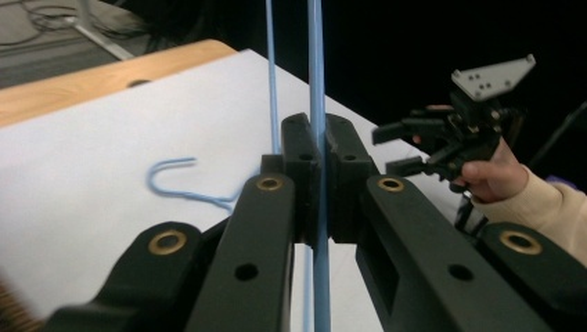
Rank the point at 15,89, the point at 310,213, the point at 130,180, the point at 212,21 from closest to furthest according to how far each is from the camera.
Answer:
the point at 310,213 → the point at 130,180 → the point at 15,89 → the point at 212,21

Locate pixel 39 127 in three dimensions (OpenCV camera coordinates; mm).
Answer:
(-298, -45, 349)

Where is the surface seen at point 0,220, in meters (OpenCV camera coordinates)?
(-0.262, 0.049, 0.268)

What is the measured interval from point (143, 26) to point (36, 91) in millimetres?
1753

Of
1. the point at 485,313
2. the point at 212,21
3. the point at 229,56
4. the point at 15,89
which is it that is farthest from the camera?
the point at 212,21

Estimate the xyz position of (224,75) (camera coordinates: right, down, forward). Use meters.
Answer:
(-0.125, -0.166, 0.548)

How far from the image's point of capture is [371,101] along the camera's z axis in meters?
1.050

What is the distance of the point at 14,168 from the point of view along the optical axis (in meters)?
0.306

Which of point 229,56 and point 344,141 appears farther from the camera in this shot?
point 229,56

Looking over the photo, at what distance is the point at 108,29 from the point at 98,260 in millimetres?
1924

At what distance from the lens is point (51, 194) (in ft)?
0.978

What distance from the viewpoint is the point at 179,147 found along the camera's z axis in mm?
392

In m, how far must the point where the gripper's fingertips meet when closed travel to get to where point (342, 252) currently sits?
0.270

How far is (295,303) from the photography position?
0.958 ft

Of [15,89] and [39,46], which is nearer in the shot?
[15,89]

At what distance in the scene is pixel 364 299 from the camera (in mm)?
317

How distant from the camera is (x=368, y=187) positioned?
0.078m

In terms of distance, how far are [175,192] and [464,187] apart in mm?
359

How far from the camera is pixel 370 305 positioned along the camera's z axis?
0.315m

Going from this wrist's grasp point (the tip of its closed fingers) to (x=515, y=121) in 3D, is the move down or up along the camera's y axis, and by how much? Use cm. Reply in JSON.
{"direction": "up", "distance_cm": 4.5}

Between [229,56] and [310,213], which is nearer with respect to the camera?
[310,213]

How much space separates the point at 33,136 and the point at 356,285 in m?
0.400

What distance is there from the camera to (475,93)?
317mm

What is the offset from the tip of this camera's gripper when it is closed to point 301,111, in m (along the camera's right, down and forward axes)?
(0.009, -0.094, 0.431)

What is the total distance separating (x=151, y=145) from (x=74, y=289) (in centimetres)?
18.5

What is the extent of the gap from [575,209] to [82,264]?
52.3cm

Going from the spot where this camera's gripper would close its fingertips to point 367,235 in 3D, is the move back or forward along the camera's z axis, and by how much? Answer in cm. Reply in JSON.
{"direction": "back", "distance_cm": 2.5}
